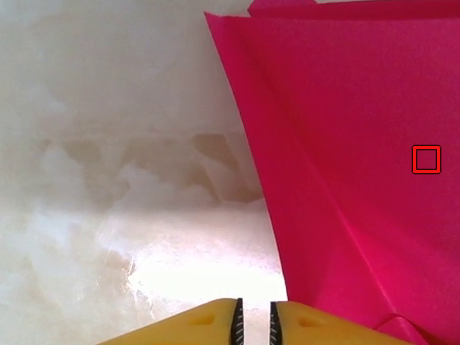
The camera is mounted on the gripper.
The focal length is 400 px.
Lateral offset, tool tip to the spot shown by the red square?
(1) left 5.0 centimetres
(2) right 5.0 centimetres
(2) right 5.0 centimetres
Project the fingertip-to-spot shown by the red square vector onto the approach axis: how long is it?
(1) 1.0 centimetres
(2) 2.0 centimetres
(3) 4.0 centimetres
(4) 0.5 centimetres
(3) 4.0 centimetres
